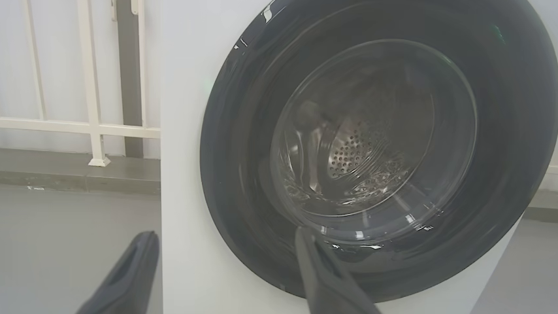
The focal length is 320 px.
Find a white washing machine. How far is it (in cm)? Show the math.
Pixel: (377, 71)
Endpoints: (162, 156), (549, 156)
Span in pixels = 549 − 162 = 387 px
True span ≈ 52.7 cm
Depth = focal length × true span / span in pixels = 320 × 52.7 / 387 = 43.6 cm
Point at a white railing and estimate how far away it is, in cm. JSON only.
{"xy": [95, 129], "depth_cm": 129.5}
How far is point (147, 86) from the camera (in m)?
1.259
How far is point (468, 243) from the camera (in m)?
0.488
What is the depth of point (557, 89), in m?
0.383
